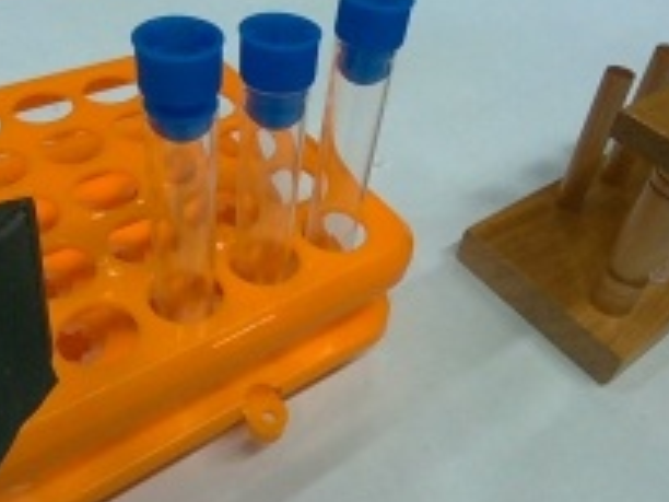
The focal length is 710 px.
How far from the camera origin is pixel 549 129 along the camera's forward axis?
33.1 cm

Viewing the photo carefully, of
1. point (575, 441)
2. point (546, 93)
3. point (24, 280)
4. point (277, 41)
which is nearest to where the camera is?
point (24, 280)

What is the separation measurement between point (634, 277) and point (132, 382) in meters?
0.152

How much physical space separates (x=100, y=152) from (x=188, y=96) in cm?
9.0

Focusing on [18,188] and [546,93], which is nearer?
[18,188]

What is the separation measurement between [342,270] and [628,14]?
1.134 feet

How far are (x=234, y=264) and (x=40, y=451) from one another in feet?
0.196

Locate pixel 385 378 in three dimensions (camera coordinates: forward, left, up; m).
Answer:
(0.221, -0.015, -0.039)

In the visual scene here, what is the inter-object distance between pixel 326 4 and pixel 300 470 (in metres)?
0.277

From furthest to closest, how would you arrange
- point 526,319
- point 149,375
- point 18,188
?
point 526,319 > point 18,188 > point 149,375

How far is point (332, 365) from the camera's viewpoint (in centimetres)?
20.4

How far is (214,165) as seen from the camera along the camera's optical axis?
0.479 feet

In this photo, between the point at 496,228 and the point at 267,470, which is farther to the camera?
the point at 496,228

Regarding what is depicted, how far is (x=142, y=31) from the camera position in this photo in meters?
0.125

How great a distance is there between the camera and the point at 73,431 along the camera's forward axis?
151mm

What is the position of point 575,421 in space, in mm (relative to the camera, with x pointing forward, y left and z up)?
(220, -73, -51)

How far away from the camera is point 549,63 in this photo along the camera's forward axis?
378 mm

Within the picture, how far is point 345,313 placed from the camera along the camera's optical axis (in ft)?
0.633

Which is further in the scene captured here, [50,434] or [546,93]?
[546,93]

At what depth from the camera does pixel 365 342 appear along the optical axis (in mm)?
207

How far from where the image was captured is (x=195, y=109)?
130 mm

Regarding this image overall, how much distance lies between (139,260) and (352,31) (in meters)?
0.081

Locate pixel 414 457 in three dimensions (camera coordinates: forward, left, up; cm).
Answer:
(20.4, -2.2, -5.8)
